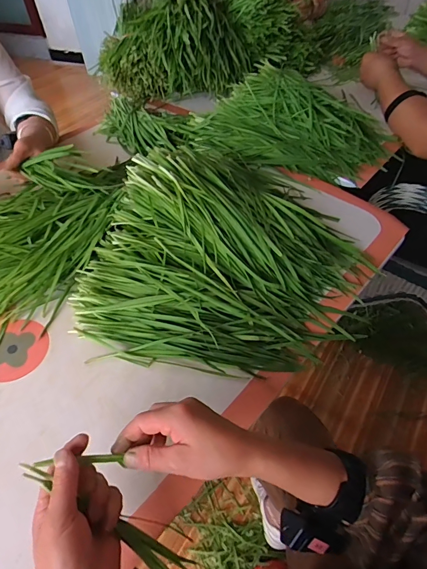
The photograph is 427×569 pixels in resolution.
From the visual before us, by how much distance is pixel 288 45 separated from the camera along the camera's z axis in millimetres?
979

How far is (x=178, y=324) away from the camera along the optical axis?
1.641ft

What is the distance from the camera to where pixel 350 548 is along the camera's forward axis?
0.38 m

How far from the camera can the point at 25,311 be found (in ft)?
1.77

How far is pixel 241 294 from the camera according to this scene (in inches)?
20.09

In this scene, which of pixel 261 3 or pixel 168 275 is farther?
pixel 261 3

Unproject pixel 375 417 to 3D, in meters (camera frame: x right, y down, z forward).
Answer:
(0.499, 0.409, 1.125)

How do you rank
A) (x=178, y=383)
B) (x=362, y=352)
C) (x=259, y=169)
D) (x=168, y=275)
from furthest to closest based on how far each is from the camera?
(x=362, y=352) → (x=259, y=169) → (x=168, y=275) → (x=178, y=383)

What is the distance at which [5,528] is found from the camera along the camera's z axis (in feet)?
1.21

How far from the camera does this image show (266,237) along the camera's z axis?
0.53 m

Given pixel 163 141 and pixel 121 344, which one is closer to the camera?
pixel 121 344

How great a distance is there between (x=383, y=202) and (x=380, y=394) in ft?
2.08

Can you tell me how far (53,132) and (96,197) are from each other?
340 millimetres

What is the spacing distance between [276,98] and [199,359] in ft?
2.02

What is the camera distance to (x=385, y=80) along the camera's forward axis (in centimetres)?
83.4

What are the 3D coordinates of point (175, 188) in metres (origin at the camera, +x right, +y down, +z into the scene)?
(-0.055, -0.140, 0.529)

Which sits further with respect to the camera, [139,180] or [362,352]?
[362,352]

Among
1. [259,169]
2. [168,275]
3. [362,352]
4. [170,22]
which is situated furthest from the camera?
[362,352]

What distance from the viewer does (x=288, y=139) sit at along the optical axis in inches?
29.78

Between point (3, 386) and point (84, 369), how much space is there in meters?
0.10

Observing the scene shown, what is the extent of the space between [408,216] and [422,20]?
2.194 feet

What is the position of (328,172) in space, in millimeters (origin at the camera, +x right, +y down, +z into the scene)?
(235, -229, 746)

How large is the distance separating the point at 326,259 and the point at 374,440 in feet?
2.60
